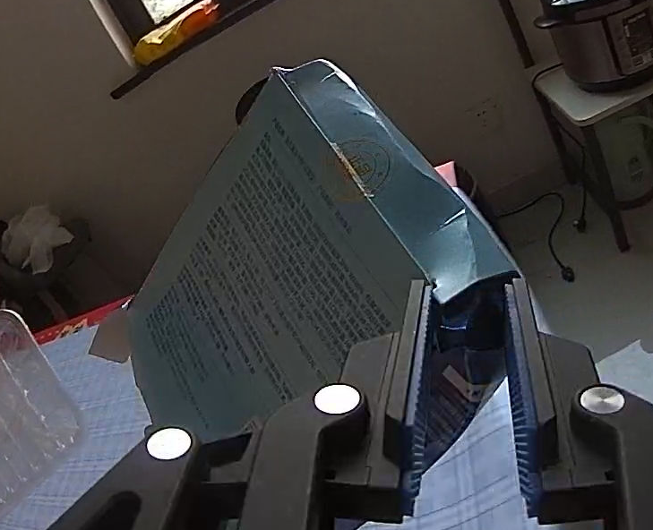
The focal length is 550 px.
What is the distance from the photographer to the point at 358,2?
50.10 inches

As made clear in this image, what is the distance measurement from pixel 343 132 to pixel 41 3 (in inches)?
59.47

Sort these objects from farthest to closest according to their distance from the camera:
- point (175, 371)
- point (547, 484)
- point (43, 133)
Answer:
1. point (43, 133)
2. point (175, 371)
3. point (547, 484)

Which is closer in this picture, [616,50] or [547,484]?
[547,484]

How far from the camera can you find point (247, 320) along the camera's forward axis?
7.09 inches

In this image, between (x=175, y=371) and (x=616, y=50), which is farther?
(x=616, y=50)

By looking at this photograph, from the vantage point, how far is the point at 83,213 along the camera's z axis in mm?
1628

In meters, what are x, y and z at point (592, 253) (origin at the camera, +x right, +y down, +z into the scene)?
(0.691, -0.013, 1.330)

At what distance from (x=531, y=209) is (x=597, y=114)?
58.2 cm

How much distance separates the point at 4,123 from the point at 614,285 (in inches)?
70.14

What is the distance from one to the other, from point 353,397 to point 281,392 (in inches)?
3.62

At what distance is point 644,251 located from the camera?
123.3 cm

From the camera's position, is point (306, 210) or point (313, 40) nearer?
point (306, 210)

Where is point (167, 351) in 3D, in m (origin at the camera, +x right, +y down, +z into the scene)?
(-0.065, 0.036, 0.216)

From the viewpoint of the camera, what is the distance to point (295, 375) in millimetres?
164

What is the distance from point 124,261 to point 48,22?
0.769 metres

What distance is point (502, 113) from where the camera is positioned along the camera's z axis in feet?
4.787

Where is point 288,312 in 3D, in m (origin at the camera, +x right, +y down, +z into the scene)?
(-0.011, 0.014, 0.164)

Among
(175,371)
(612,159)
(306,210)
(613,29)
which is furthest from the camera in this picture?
(612,159)

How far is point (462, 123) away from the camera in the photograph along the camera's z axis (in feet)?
4.859

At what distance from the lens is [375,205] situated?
0.455 feet

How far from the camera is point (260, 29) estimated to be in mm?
1313

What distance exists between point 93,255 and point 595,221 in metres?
1.520
